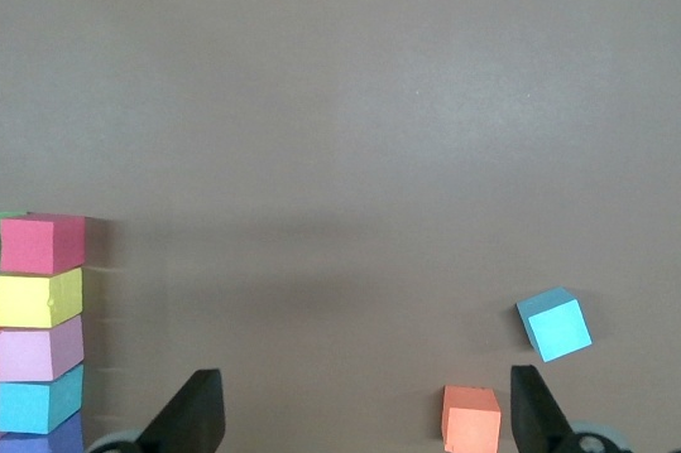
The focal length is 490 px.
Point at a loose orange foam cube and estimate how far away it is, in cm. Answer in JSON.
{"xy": [471, 422], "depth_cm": 58.1}
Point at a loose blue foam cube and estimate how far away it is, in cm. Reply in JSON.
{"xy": [555, 323], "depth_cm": 57.3}
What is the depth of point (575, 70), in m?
0.598
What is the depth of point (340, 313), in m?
0.619
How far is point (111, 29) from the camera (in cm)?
58.3
